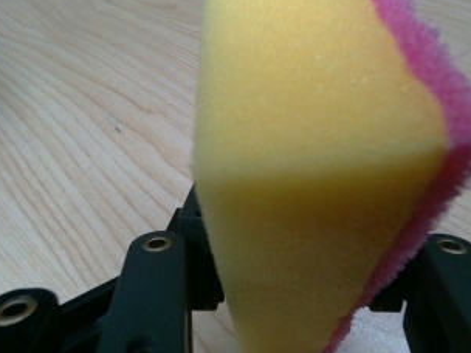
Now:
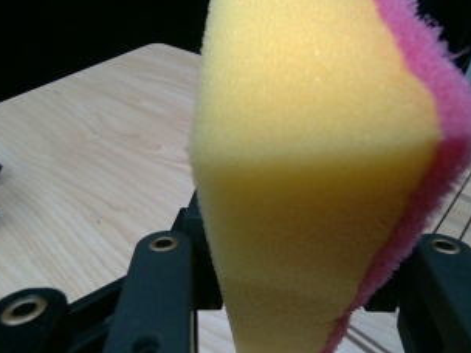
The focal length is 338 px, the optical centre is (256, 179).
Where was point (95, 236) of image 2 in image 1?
[112, 152]
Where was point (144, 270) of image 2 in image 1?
on the gripper
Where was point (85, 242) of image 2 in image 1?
[97, 162]
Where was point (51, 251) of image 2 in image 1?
[40, 175]
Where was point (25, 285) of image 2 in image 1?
out of view
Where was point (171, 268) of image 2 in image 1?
on the gripper
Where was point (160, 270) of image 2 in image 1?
on the gripper
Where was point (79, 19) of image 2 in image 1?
out of view
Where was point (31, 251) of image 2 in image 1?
[7, 173]
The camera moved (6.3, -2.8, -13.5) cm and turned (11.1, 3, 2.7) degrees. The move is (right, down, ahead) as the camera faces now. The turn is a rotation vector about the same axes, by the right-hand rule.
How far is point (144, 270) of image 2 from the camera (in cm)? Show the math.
Same point in image 1: it moves with the camera, so can't triangulate
Depth ≈ 6.6 cm
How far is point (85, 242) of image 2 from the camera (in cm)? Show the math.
Same point in image 1: (97, 162)
Lens distortion: small
Corrected for the turn = (97, 162) rotated by (-11.1, -3, -2.7) degrees = (74, 237)
Disparity in x = 74 - 85 = -11 px
Pixels from centre = 74 - 256 = -182 px
Depth = (focal length * move right - pixels from centre * move ahead) / disparity = (338 * 6.3 - (-182) * (-13.5)) / (-11) = (2129.4 - 2457) / (-11) = -327.6 / (-11) = 29.8 cm
